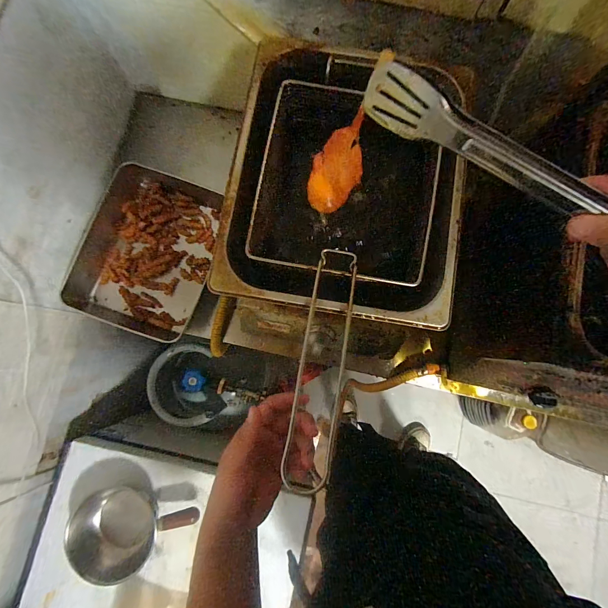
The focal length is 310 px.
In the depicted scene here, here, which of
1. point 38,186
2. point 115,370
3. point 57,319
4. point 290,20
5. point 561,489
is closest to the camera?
point 290,20

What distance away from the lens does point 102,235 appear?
2.054 ft

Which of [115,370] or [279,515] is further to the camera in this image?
[115,370]

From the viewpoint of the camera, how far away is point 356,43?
47.4 centimetres

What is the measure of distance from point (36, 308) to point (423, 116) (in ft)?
2.192

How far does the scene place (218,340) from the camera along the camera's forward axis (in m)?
0.611

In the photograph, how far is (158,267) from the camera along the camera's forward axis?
0.635m

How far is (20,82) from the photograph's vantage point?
1.554ft

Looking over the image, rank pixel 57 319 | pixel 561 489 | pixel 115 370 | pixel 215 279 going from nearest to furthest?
pixel 215 279
pixel 57 319
pixel 115 370
pixel 561 489

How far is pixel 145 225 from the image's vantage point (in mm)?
622

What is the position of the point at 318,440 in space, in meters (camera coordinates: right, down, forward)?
(0.063, 0.579, 1.330)

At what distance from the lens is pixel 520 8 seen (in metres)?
0.373

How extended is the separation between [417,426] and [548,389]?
863 millimetres

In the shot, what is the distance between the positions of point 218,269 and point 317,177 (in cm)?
14.6

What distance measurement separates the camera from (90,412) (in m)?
0.761

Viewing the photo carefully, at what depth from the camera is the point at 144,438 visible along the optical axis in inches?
30.44

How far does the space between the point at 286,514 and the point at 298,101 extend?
724 mm

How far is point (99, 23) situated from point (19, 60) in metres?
0.167

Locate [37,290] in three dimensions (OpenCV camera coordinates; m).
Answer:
(-0.473, -0.023, 0.556)

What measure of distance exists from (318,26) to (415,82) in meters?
0.351

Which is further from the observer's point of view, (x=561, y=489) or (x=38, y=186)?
(x=561, y=489)

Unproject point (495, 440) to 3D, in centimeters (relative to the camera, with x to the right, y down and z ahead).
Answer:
(81.2, 57.9, 132.5)

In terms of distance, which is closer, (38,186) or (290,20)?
(290,20)
